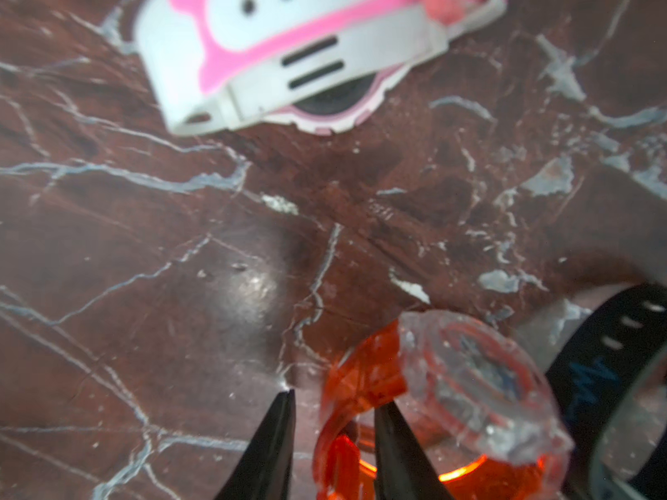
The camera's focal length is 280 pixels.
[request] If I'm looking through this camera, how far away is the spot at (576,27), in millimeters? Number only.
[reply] 69
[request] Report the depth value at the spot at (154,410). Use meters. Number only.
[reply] 0.111
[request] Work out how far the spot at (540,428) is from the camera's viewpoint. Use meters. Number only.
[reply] 0.062
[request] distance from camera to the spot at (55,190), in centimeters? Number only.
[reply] 8.5
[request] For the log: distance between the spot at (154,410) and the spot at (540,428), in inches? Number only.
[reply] 5.0
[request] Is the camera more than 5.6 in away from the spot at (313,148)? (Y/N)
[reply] N
